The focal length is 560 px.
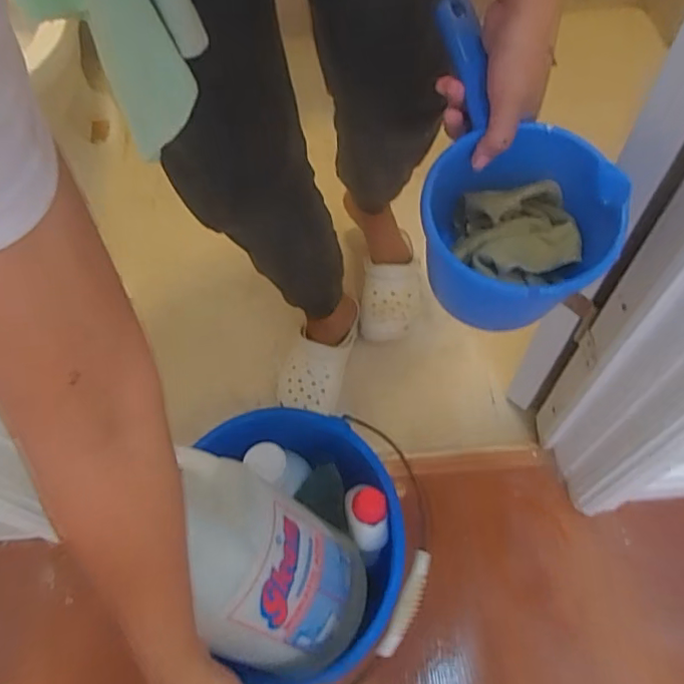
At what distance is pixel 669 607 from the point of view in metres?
0.727

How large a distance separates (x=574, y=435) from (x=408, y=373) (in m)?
0.287

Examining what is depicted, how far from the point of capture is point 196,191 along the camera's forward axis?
57.1cm

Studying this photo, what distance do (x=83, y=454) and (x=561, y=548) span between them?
684 mm

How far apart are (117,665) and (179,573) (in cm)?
48.0

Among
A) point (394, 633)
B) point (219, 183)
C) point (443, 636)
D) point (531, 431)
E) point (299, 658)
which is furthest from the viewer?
point (531, 431)

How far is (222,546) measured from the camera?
45.5 cm

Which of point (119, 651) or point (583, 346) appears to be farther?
point (119, 651)

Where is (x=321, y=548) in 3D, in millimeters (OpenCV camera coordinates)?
(-19, 191, 524)

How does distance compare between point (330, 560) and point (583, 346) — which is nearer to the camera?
point (330, 560)

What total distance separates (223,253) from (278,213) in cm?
48.3

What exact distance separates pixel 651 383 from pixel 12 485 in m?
0.610

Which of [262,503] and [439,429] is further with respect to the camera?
[439,429]

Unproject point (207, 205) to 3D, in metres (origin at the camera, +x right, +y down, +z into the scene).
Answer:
(-0.140, -0.142, 0.585)

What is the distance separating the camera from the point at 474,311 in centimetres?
45.7

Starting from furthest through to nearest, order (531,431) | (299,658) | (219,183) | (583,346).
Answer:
(531,431) → (583,346) → (219,183) → (299,658)

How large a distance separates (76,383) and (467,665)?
0.634 metres

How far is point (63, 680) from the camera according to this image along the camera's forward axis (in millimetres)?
721

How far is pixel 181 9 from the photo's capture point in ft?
1.293

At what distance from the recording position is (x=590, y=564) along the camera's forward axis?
2.488 ft

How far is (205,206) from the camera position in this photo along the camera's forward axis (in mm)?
586

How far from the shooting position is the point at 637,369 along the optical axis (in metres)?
0.538

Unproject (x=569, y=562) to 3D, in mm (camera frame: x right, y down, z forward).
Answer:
(305, 296, 759)
